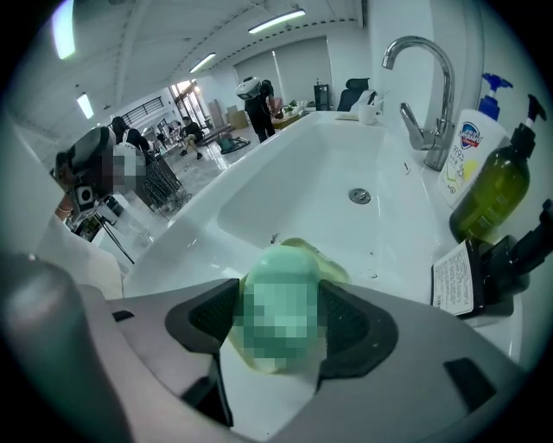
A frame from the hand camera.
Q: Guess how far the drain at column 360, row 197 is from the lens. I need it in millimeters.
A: 330 millimeters
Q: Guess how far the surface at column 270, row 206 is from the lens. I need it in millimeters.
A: 328 millimeters
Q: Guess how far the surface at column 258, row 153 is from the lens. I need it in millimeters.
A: 327 millimeters
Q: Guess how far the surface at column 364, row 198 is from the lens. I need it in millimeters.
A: 324 millimeters
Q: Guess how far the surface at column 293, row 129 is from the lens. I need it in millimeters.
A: 422 millimeters
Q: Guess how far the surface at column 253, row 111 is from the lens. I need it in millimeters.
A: 1742 millimeters
